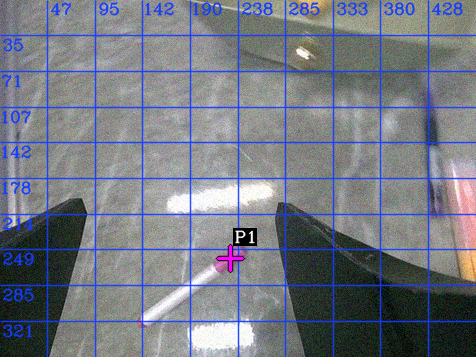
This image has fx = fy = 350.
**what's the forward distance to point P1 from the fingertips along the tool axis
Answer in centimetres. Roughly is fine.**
6 cm ahead.

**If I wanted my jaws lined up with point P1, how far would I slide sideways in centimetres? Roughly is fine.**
My estimate is 4 cm right.

